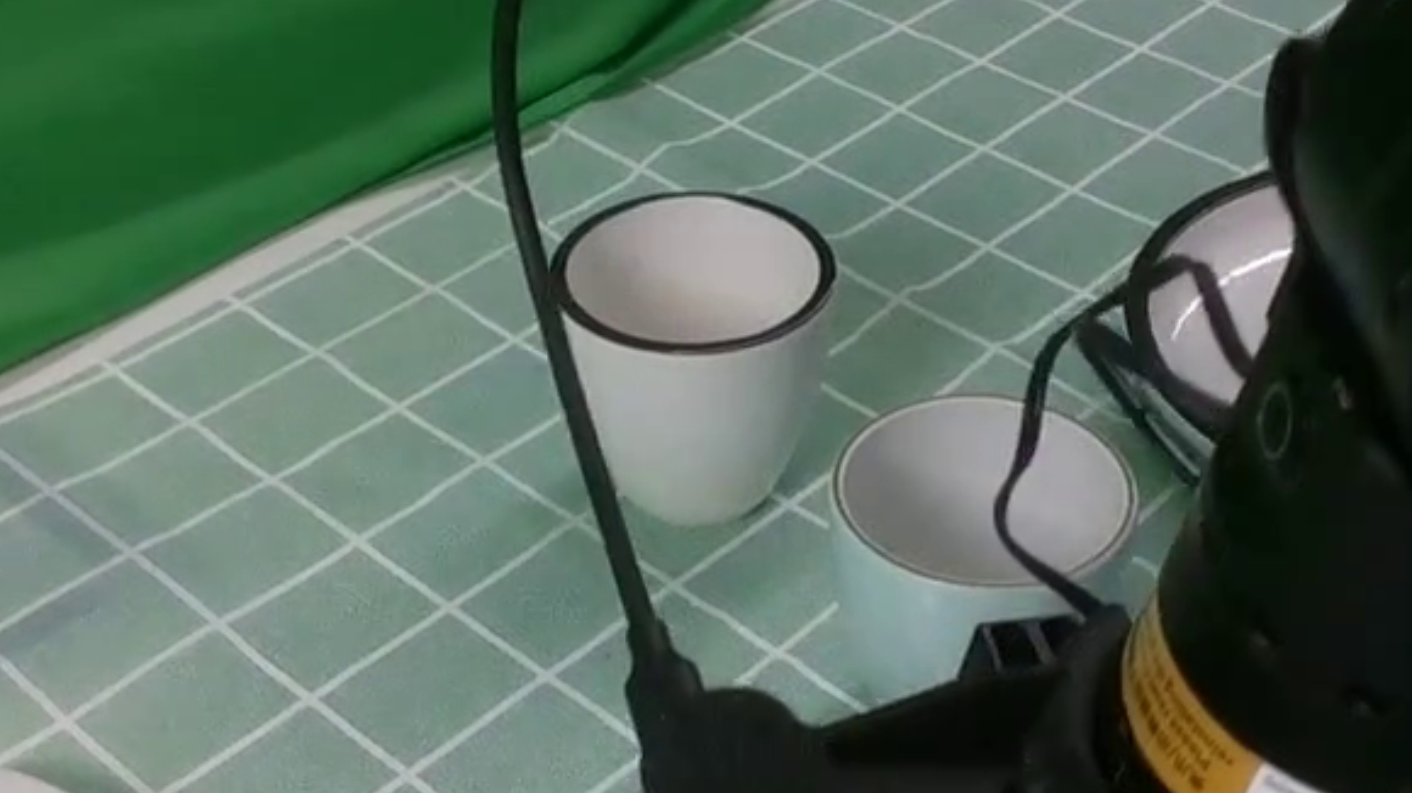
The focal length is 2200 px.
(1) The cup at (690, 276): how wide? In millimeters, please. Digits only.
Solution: 66
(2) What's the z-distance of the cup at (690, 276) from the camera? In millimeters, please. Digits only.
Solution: 614
